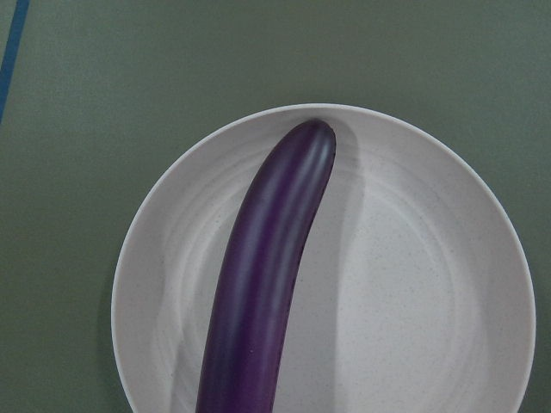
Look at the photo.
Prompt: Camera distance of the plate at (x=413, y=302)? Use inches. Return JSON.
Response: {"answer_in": 9.3}

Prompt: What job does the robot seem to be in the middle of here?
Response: Possibly placing or picking up an eggplant.

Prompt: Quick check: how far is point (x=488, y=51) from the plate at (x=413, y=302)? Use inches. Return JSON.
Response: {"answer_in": 6.8}

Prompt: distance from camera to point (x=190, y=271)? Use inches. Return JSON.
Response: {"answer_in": 9.9}

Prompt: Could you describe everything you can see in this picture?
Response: A long, glossy purple eggplant lies on a round, pale plate, with its lower end cut off by the bottom of the photo. The plate sits on a plain grey-green surface. A thin blue strip runs along the upper left edge.

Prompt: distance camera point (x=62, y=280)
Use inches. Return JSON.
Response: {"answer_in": 10.3}

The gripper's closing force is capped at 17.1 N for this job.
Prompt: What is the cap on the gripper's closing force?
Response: The closing force is capped at 17.1 N.

